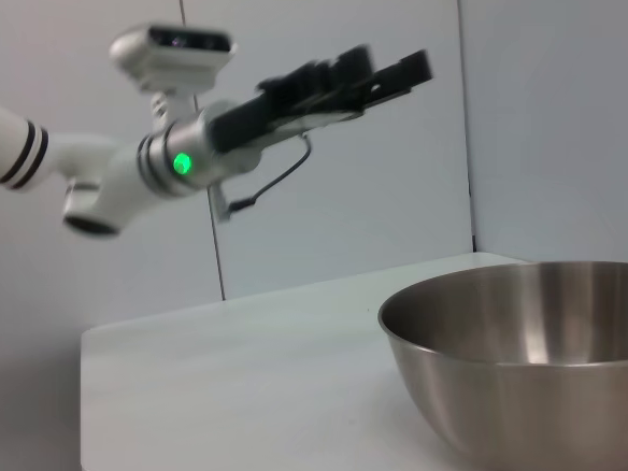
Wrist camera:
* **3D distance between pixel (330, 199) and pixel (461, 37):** 32 cm.
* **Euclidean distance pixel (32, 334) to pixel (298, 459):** 53 cm.
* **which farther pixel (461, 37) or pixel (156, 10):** Pixel (461, 37).
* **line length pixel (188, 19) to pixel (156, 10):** 4 cm.
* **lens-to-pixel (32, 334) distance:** 85 cm.
